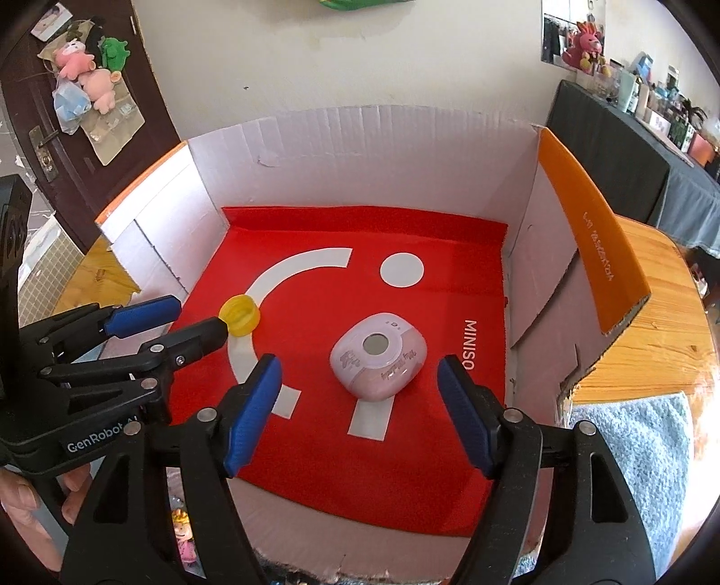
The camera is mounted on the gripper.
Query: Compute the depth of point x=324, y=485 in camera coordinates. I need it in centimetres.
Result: About 11.9 cm
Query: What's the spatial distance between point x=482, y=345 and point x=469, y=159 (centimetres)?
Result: About 11.9 cm
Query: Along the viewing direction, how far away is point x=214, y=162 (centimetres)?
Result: About 20.4 cm
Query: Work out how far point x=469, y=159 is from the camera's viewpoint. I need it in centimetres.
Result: About 15.5 cm
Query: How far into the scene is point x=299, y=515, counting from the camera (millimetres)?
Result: About 102 mm
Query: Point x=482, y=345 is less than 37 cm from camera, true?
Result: Yes
